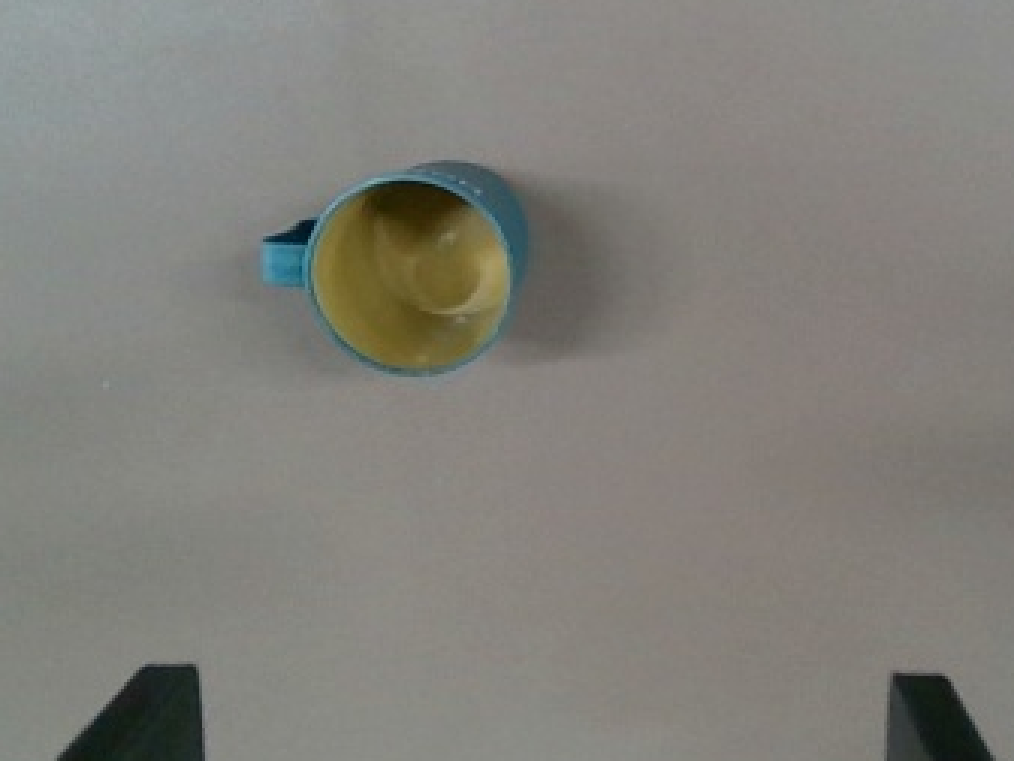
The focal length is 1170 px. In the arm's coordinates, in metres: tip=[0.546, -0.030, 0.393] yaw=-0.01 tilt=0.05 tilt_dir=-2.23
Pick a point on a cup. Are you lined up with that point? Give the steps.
Cup: at (414, 255)
Where the gripper would land: (625, 271)
Error right in the picture ~ -0.099 m
Error up in the picture ~ 0.009 m
Picture right, in the arm's axes = (cos(yaw), sin(yaw)) = (cos(-0.01), sin(-0.01)) = (1.000, -0.010)
Picture up, in the arm's axes = (-sin(yaw), cos(yaw)) = (0.010, 1.000)
Move = error right * picture right + error up * picture up = -0.099 * (1.000, -0.010) + 0.009 * (0.010, 1.000) = (-0.099, 0.010) m
Goal = tip + move = (0.546, -0.030) + (-0.099, 0.010) = (0.447, -0.020) m
Distance to move = sqrt((-0.099)**2 + 0.010**2) = 0.100 m
Lined up (within 0.02 m)? 0.100 >= 0.02, so no
